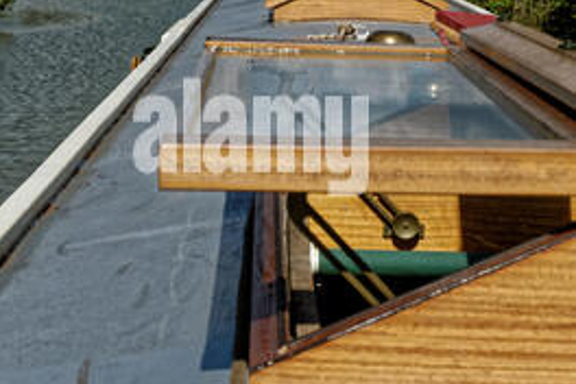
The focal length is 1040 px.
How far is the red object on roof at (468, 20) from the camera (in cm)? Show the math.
Endpoints: (435, 16), (494, 22)
True size ≈ 28.9 cm
Apparent size = √((494 - 435)² + (22 - 16)²) = 59 px
Depth = focal length · true size / apparent size = 1040 · 28.9 / 59 = 509.4 cm
